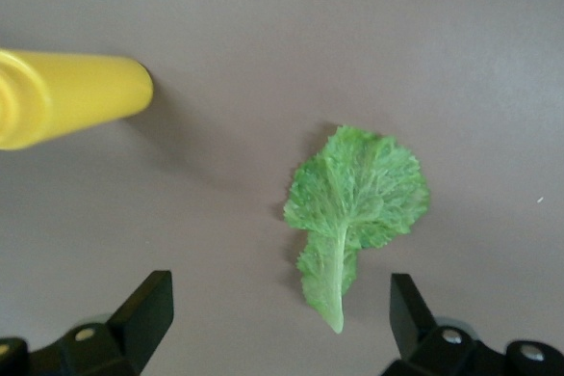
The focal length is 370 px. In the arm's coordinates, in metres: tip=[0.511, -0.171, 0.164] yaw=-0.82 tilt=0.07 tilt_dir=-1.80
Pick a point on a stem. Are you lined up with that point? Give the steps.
Stem: pixel (336, 287)
Spot straight below the gripper: (287, 180)
Offset right in the image: about 0.039 m
Offset up in the image: about -0.083 m
Image right, in the arm's axes = (cos(yaw), sin(yaw)) = (cos(-0.82), sin(-0.82)) = (0.682, -0.731)
Image up, in the arm's axes = (-sin(yaw), cos(yaw)) = (0.731, 0.682)
Move = offset right * image right + offset up * image up = 0.039 * (0.682, -0.731) + (-0.083) * (0.731, 0.682) = (-0.034, -0.085) m
Target = tip + move = (0.511, -0.171) + (-0.034, -0.085) = (0.477, -0.256) m
Distance to move = sqrt((-0.034)^2 + (-0.085)^2) = 0.092 m
Lined up (within 0.02 m)? 0.092 >= 0.02, so no
